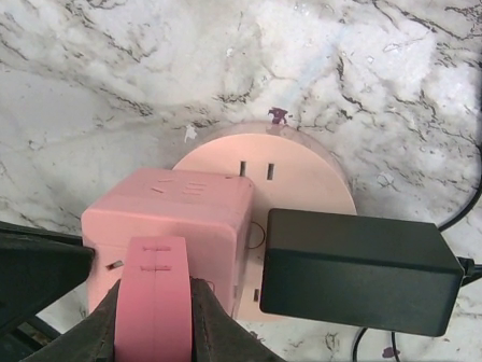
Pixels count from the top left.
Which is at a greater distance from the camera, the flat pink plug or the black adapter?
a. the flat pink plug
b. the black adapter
b. the black adapter

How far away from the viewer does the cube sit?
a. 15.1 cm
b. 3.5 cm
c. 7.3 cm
a. 15.1 cm

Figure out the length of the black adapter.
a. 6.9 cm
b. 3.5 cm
a. 6.9 cm

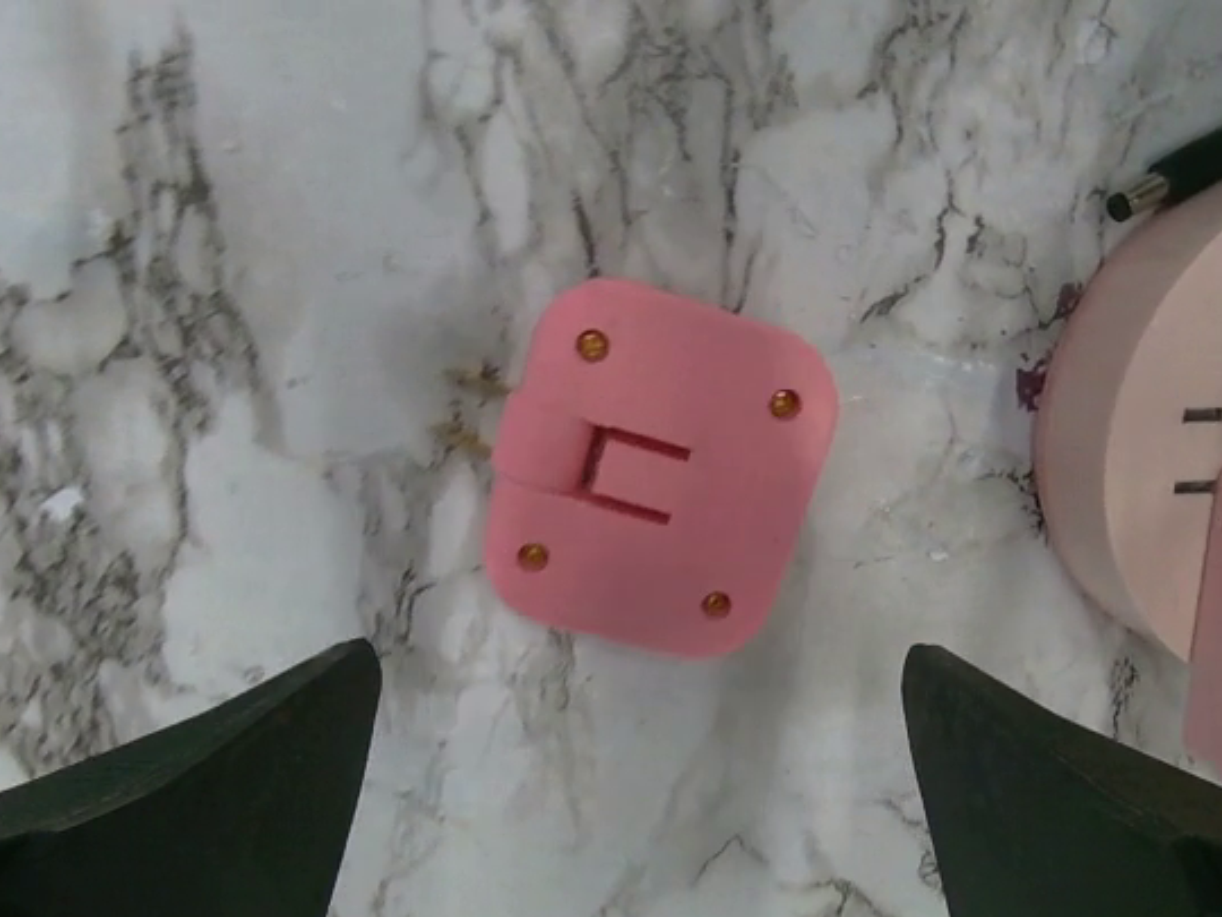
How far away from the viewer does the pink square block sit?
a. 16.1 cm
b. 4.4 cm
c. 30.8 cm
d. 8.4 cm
a. 16.1 cm

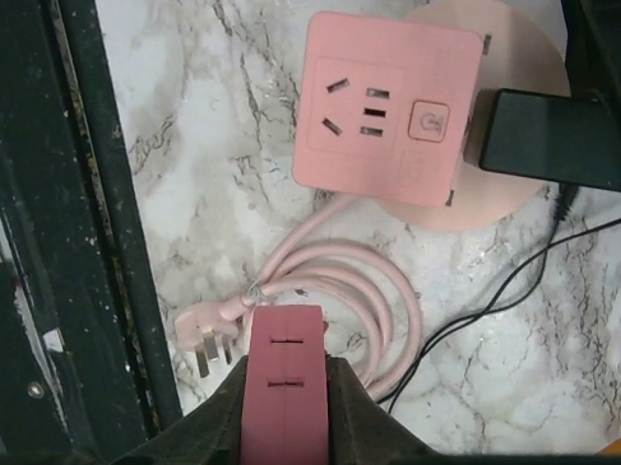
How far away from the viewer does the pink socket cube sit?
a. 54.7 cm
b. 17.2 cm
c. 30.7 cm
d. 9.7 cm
b. 17.2 cm

